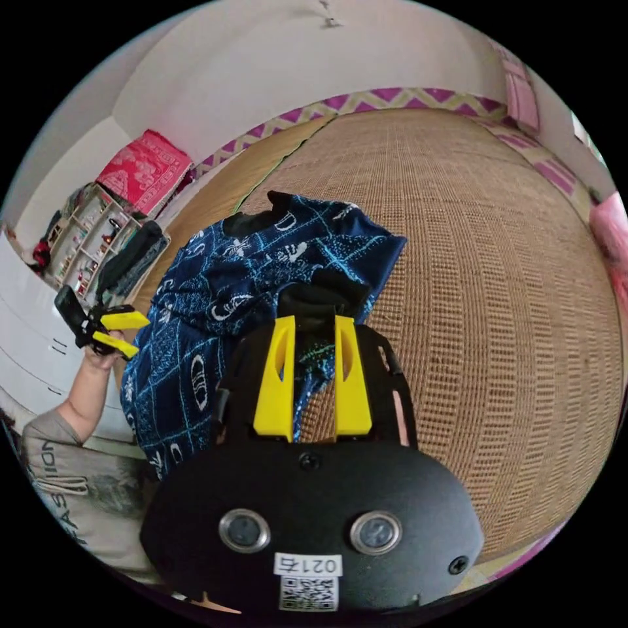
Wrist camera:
the depth at the point at 439,226? Reply in plain English.
The camera is separated from the point at 439,226 by 24.0 centimetres.

Compared with the point at 322,167, is the point at 457,345 farther from the camera? True or false?
False.

For this image, determine the depth of the point at 314,173. Reply in plain English.
The point at 314,173 lies at roughly 46.6 centimetres from the camera.

